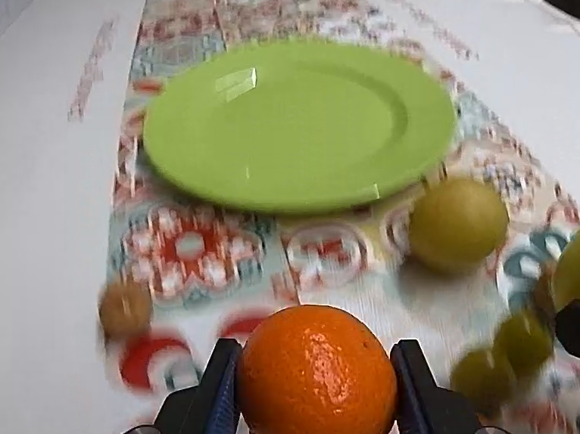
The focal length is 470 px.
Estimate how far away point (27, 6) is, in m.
0.692
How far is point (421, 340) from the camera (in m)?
0.210
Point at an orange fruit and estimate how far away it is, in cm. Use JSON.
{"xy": [315, 376], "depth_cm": 9.6}
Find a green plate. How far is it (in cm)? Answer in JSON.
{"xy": [311, 124], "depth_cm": 32.7}
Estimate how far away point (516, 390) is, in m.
0.189
